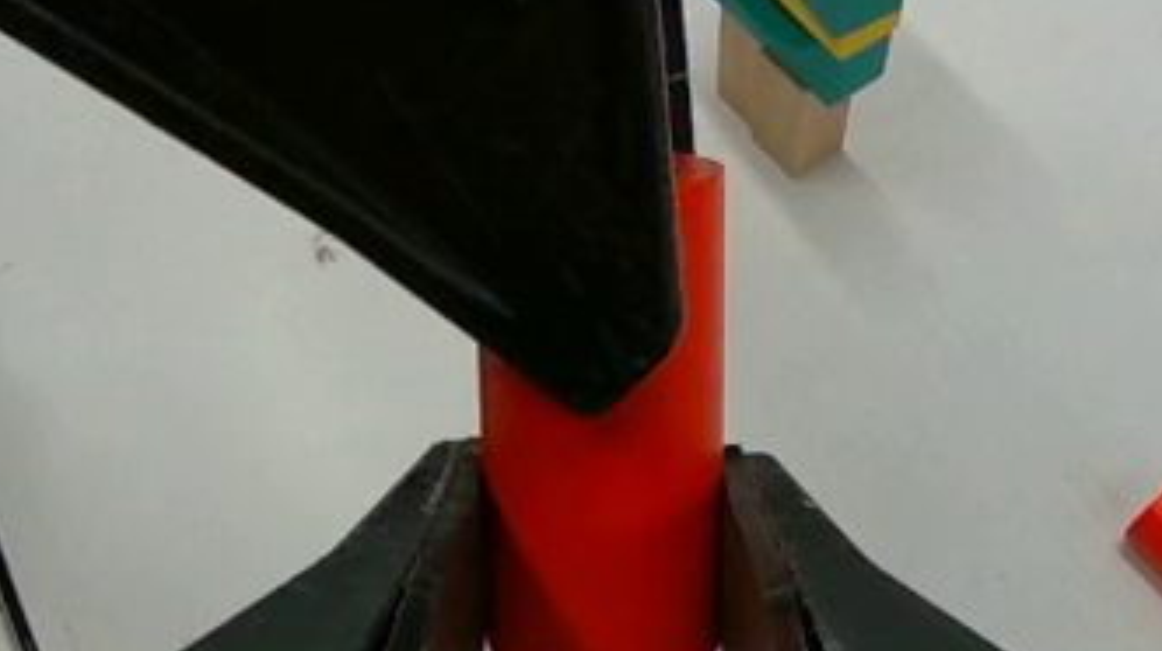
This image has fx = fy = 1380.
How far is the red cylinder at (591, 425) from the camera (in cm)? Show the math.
Actual size: about 2.3 cm
Edges: (484, 425), (722, 425)
Apparent size = 722 - 484 = 238 px
Distance = focal length * actual size / apparent size = 1380 * 2.3 / 238 = 13.3 cm
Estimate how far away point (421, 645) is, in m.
0.090
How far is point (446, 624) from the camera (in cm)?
10.3
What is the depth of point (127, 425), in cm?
46.5
